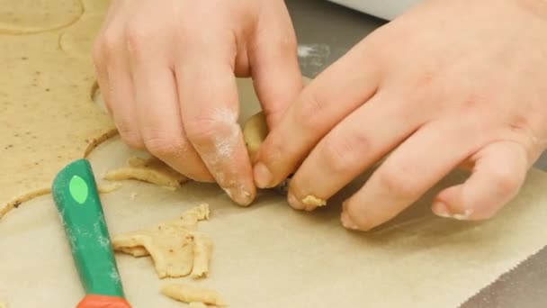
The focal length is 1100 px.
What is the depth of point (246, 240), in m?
0.564
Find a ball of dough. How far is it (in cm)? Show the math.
Location: (255, 133)
Endpoints: (251, 160), (260, 112)
Size in the image = sqrt((260 - 251)**2 + (160 - 112)**2) = 49 px
Physical size ~ 2.7 cm
Depth = focal length * physical size / size in the image = 1100 * 2.7 / 49 = 60.6 cm
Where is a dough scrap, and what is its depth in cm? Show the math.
Location: (171, 244)
Endpoints: (113, 248), (210, 242)
Size in the image = sqrt((210 - 113)**2 + (248 - 242)**2) = 97 px
Physical size ~ 4.9 cm
Depth = focal length * physical size / size in the image = 1100 * 4.9 / 97 = 55.6 cm
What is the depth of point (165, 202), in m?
0.593
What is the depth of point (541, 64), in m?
0.558
